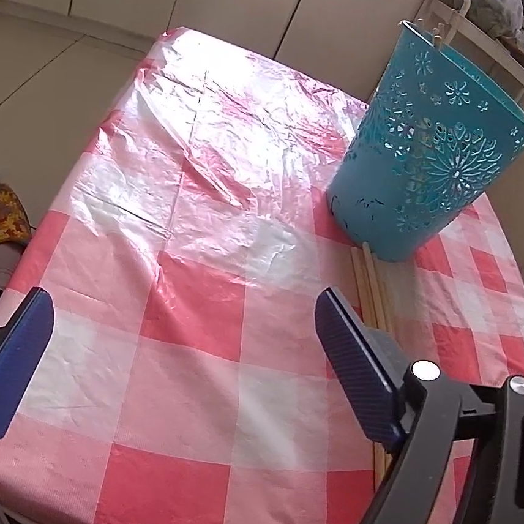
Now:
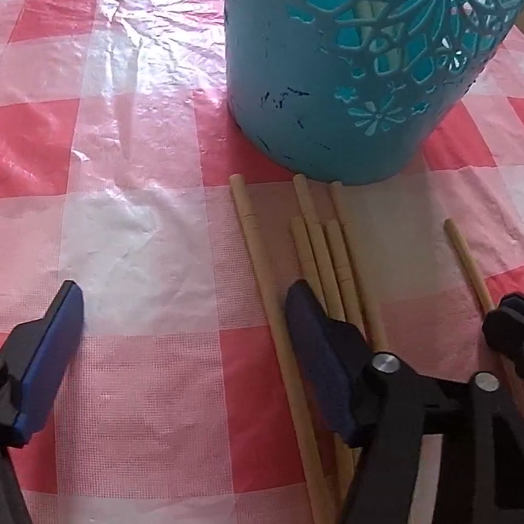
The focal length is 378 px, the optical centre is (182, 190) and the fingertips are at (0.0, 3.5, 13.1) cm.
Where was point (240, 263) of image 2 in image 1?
[332, 274]
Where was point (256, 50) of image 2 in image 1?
[365, 178]
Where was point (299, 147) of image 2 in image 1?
[365, 230]
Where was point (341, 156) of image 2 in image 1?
[382, 240]
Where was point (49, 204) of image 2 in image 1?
[240, 213]
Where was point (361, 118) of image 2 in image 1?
[400, 222]
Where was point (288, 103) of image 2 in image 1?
[371, 206]
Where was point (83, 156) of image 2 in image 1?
[257, 196]
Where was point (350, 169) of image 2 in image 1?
[382, 249]
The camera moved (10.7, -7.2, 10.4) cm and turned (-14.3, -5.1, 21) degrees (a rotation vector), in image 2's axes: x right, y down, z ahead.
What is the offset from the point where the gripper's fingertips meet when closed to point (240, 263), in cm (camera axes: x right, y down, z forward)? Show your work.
Match in image 1: (332, 274)
Lens distortion: noticeable, but triangulation still works here
Without the rotation = (332, 274) rotated by (14.3, 5.1, -21) degrees = (375, 114)
Disparity in y = 114 − 263 = -149 px
Pixels from centre = 114 − 190 = -76 px
Depth = (focal length × move down − pixels from centre × move ahead) ÷ disparity = (378 × (-7.2) − (-76) × 10.4) ÷ (-149) = (-2721.6 − (-790.4)) ÷ (-149) = -1931.2 ÷ (-149) = 13.0 cm
Right of the camera = (x − centre x) × depth ÷ focal length = (240 − 182) × 13.0 ÷ 378 = 2.0 cm
Down from the camera = (y − centre y) × depth ÷ focal length = (263 − 190) × 13.0 ÷ 378 = 2.5 cm
From the fingertips = (right, down, depth) − fingertips = (2.0, 2.5, 13.0) − (0.0, 3.5, 13.1) = (2.0, -1.0, -0.1) cm
Between the fingers? maybe
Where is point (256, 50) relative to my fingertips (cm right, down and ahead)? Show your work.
Match in image 1: (365, 178)
Lens distortion: too large to triangulate
Depth by eye ≈ 11.9 cm
Right of the camera ≈ 2.5 cm
Down from the camera ≈ -4.7 cm
From the fingertips = (right, down, depth) − fingertips = (2.5, -4.7, 11.9) − (0.0, 3.5, 13.1) = (2.5, -8.2, -1.2) cm
Between the fingers? no
